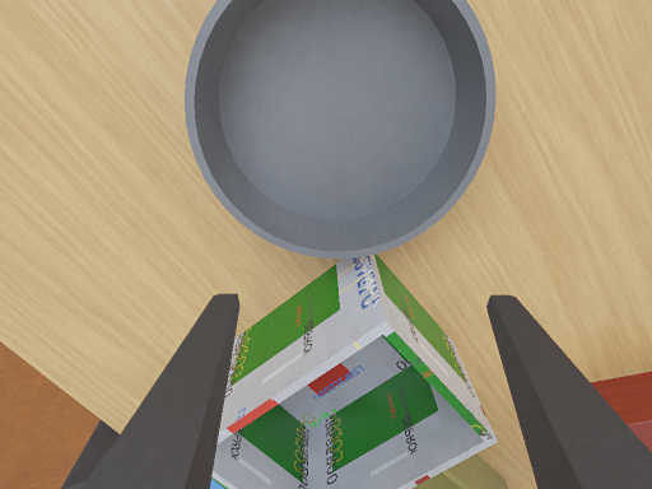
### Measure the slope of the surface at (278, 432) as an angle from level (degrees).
90°.

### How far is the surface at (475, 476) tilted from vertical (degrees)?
0°.

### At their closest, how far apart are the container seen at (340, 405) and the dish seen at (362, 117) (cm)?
0.9 centimeters.

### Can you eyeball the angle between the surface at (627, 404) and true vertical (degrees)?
0°.

